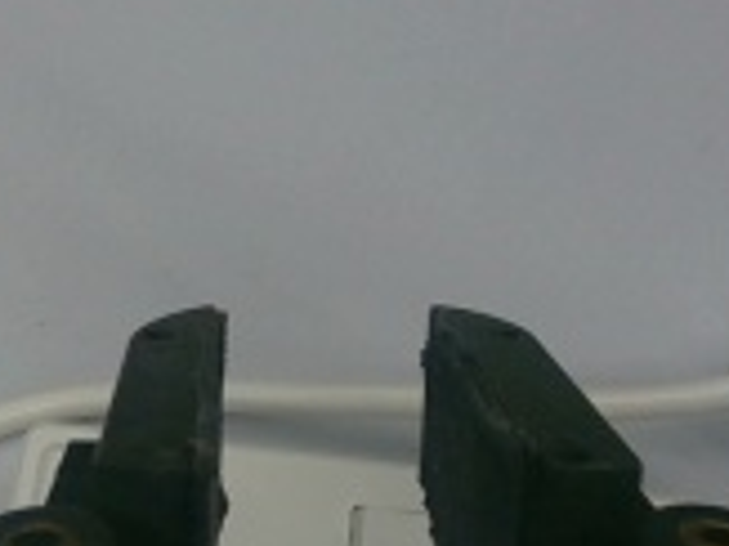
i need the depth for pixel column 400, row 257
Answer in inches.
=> 9.0 in
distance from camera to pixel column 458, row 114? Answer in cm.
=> 25.0 cm
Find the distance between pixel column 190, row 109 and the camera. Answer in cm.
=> 24.0 cm
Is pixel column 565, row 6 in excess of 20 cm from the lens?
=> Yes
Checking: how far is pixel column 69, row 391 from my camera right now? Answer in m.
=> 0.193 m
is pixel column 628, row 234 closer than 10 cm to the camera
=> No
